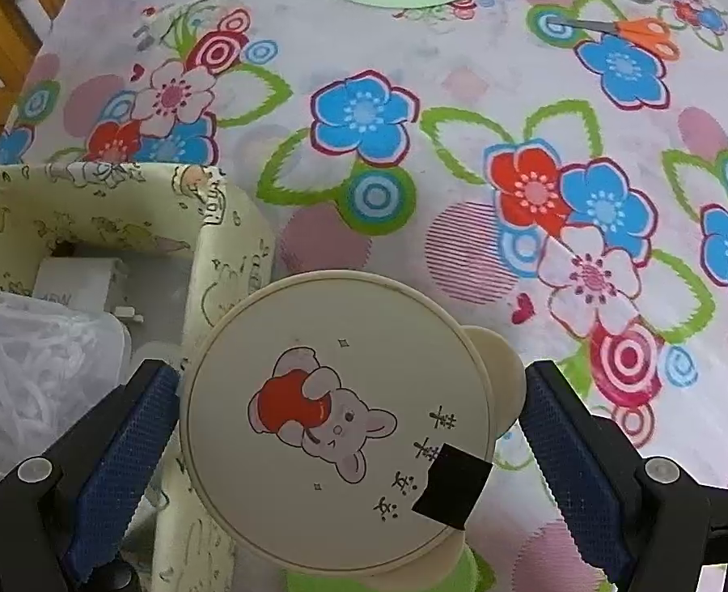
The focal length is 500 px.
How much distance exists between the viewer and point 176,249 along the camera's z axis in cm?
26.4

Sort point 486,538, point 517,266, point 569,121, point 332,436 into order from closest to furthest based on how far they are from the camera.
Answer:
point 332,436 → point 486,538 → point 517,266 → point 569,121

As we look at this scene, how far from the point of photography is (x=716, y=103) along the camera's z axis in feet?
1.06

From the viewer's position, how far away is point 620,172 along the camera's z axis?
11.97 inches

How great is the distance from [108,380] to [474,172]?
25.1 centimetres

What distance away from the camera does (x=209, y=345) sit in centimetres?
11.5

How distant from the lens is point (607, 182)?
0.30m

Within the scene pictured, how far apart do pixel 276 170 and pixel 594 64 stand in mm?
264

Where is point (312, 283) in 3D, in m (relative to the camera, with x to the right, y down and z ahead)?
(-0.012, -0.003, 0.118)

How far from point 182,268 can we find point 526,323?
0.666ft

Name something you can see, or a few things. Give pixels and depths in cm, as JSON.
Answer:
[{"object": "box", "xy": [17, 370], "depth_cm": 13.1}, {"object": "round cream case", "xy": [344, 417], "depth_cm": 11.1}]

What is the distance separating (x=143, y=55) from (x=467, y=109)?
272 millimetres

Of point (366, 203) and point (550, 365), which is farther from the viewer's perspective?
point (366, 203)

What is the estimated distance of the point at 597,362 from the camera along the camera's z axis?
266mm

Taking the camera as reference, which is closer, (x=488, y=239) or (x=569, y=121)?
(x=488, y=239)

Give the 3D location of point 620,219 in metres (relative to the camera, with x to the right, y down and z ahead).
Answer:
(0.168, -0.046, 0.293)

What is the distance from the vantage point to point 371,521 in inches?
4.19

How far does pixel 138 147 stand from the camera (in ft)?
1.07
